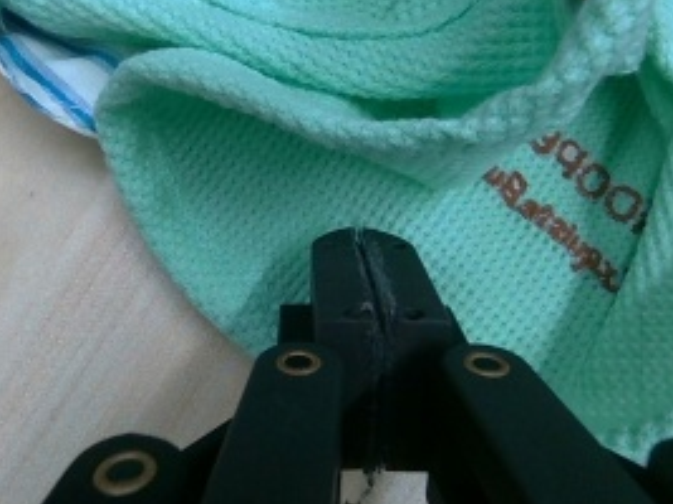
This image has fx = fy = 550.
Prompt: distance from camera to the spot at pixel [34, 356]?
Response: Looks like 0.10m.

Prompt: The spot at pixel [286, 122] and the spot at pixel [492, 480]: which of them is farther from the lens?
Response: The spot at pixel [286, 122] is more distant.

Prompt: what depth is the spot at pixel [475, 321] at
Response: About 0.10m from the camera.

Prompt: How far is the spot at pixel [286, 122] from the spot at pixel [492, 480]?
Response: Around 0.06m, point to point.

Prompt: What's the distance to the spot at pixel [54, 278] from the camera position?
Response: Close to 0.11m.

